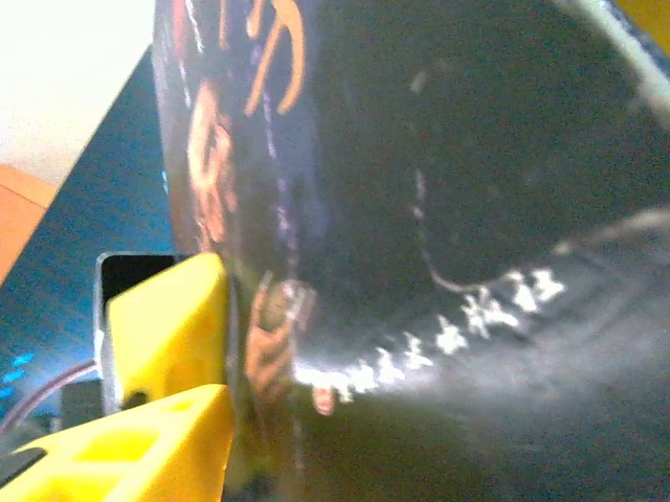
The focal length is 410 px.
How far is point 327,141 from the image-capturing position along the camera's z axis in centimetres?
6.6

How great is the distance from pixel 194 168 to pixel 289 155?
63 millimetres

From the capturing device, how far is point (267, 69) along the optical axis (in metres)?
0.082

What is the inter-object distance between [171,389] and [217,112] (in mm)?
72

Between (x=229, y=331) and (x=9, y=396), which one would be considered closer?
(x=229, y=331)

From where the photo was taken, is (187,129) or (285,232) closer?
(285,232)

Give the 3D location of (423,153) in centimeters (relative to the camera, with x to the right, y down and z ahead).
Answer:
(1.1, -1.2, 5.0)

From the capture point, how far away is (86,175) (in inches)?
29.40

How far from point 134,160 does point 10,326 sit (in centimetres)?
36.1

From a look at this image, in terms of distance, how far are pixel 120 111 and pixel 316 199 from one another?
0.847m

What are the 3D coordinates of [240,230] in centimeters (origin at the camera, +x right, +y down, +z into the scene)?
(-2.3, -0.6, 9.6)

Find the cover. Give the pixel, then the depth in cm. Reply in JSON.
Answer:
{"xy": [419, 157], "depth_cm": 5.0}

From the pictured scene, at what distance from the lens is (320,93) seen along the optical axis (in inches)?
2.62

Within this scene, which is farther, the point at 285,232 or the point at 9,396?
the point at 9,396

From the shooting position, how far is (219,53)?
0.105m

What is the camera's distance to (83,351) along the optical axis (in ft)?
2.296

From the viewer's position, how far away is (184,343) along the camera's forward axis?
9.9 cm

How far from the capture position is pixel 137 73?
77.9 centimetres
